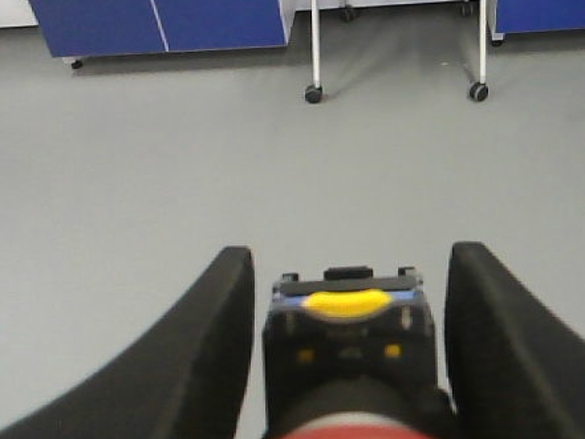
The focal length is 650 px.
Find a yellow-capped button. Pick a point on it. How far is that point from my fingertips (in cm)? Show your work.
Where the fingertips would meet: at (354, 289), depth ~ 12.0 cm
Yellow-capped button: at (357, 303), depth ~ 10.6 cm
Forward = object depth - fingertip depth = 10.6 - 12.0 = -1.4 cm
Right of the fingertips ~ 0.0 cm
Down from the fingertips ~ -0.1 cm
Straight-line distance = sqrt(forward**2 + right**2 + down**2) = sqrt((-1.4)**2 + 0.0**2 + (-0.1)**2) = 1.4 cm
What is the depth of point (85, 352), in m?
1.33
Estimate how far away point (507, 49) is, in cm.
211.4
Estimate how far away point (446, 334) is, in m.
0.12
